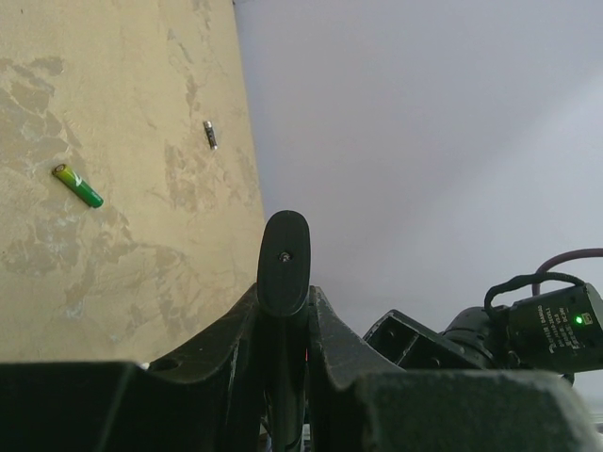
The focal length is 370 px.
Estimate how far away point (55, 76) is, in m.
0.280
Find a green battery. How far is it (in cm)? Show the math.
Pixel: (66, 174)
Edges: (57, 166), (100, 204)
Size in the image = sqrt((100 - 57)**2 + (204 - 166)**2) = 57 px
True size ~ 4.2 cm
Distance = focal length * true size / size in the image = 370 * 4.2 / 57 = 27.3 cm
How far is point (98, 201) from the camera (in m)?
0.296
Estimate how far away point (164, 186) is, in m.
0.416
